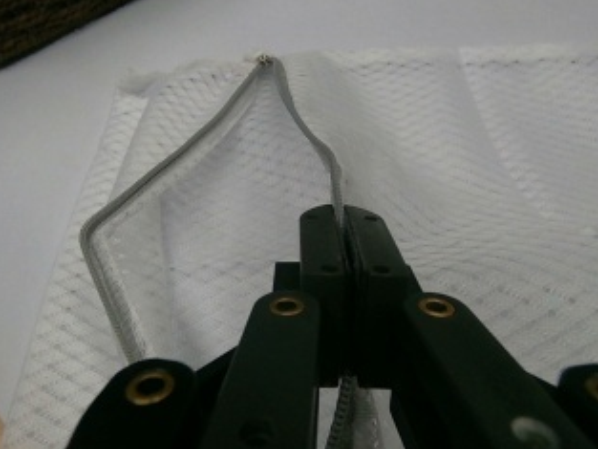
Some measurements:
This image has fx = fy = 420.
far object pixel [199, 255] vs pixel [155, 20]:
Pixel [155, 20]
closer to viewer pixel [21, 415] vs pixel [469, 367]:
Pixel [469, 367]
camera-to-pixel [398, 306] distance:
3.0in
est. distance pixel [155, 20] to pixel [398, 306]:
10.4in
3D dist pixel [199, 255] to pixel [405, 421]:
4.4in
3D distance between pixel [21, 415] and pixel [459, 69]:
9.8in
